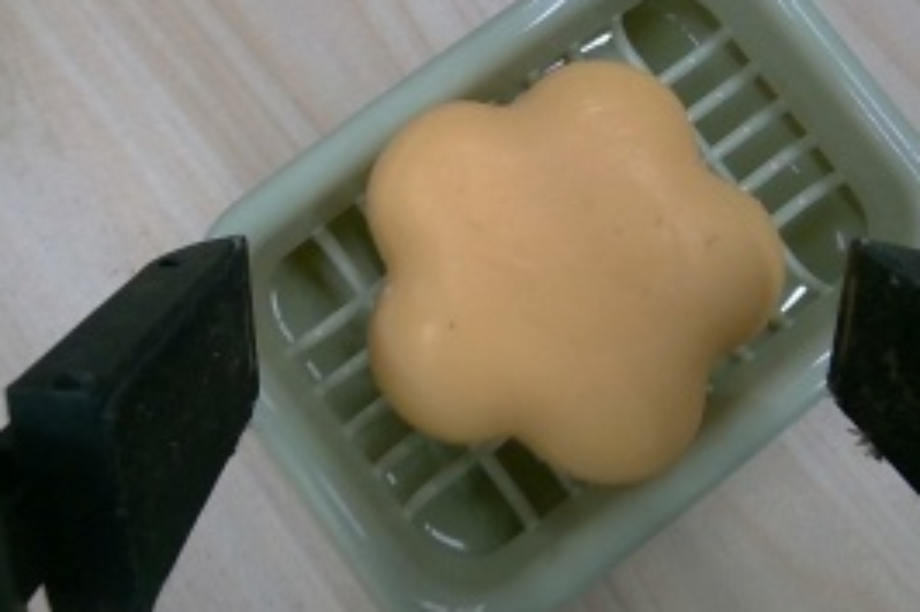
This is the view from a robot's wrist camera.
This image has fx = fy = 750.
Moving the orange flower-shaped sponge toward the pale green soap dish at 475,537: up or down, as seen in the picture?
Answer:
down
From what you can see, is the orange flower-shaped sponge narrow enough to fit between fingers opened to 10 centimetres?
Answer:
Yes
